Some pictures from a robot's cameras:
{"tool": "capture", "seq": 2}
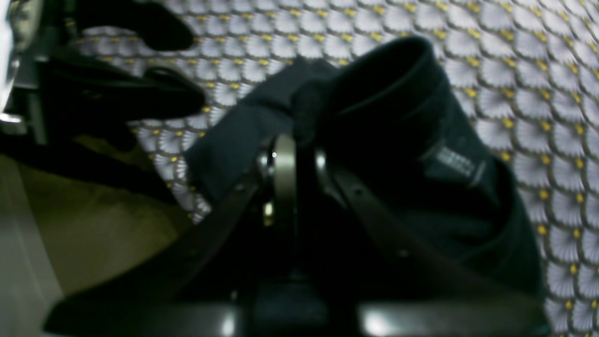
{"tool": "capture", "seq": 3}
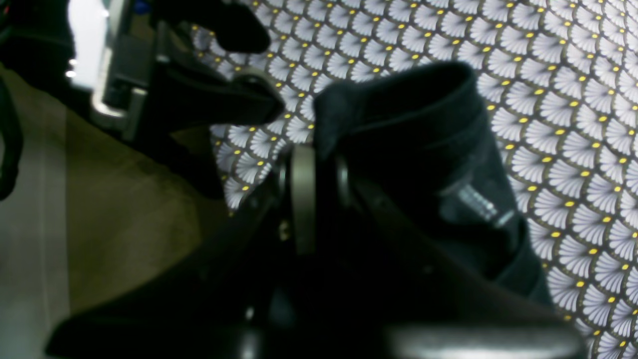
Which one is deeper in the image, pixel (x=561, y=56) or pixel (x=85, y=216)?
Pixel (x=85, y=216)
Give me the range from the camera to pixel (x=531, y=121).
0.21 m
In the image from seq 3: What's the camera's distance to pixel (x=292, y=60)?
0.26 m
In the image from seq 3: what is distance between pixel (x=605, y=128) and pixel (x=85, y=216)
1.48 m
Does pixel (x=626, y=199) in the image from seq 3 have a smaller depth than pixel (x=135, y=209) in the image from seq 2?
Yep
